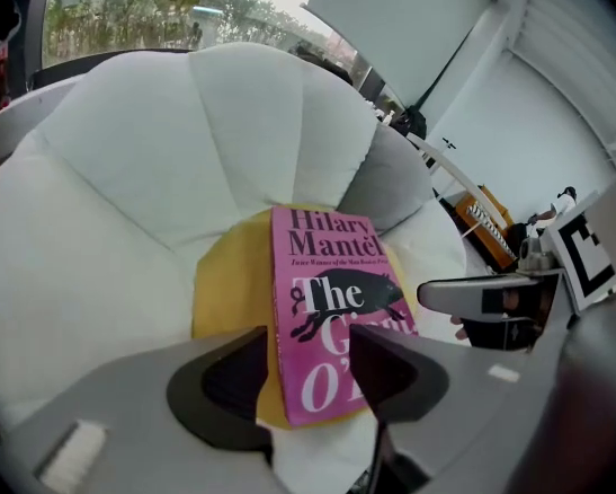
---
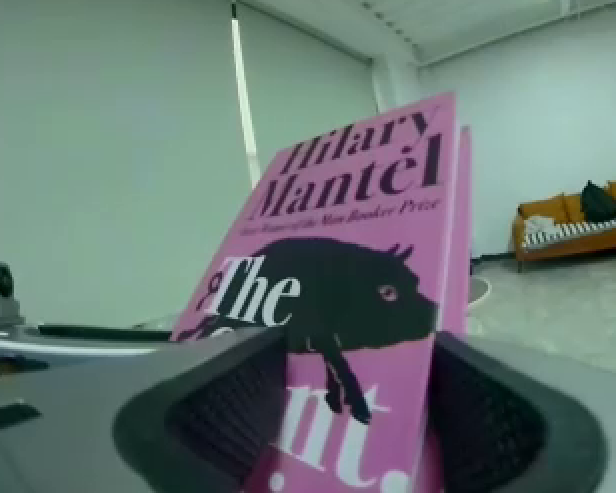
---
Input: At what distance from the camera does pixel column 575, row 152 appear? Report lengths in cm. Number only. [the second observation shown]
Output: 238.3
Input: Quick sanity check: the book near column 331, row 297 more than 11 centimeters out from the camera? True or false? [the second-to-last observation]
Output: true
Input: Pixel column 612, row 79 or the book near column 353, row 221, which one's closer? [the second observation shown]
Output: book near column 353, row 221
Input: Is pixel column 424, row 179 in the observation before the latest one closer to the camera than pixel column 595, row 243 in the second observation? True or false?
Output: true
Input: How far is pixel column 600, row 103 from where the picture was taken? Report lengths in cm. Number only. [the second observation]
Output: 203.7
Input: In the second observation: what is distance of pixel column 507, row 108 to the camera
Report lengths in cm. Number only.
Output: 274.4
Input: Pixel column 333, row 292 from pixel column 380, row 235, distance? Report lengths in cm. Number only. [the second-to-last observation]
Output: 30.9
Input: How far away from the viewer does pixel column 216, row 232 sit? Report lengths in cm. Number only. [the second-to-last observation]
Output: 24.6
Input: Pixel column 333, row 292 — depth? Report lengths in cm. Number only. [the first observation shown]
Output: 17.5
